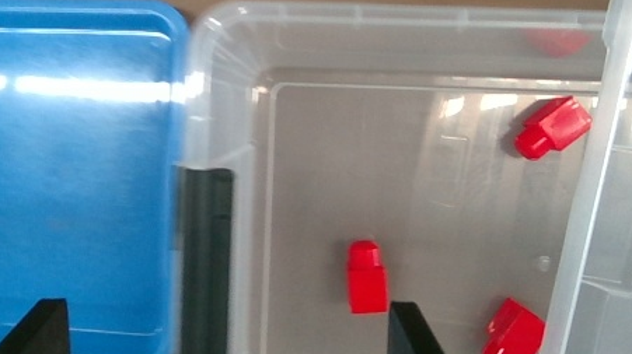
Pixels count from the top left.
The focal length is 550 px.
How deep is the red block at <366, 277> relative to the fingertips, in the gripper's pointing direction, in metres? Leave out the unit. 0.284
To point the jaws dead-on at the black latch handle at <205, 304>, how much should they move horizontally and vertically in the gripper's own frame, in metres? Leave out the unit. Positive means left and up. (0.025, -0.059)
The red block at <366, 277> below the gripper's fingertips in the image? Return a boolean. False
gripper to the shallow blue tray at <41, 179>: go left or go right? left
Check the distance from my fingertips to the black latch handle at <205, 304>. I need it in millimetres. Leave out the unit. 173
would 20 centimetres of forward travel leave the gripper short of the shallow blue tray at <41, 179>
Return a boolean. True
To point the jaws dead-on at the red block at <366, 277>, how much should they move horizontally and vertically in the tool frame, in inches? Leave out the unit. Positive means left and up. (-3.8, -3.5)
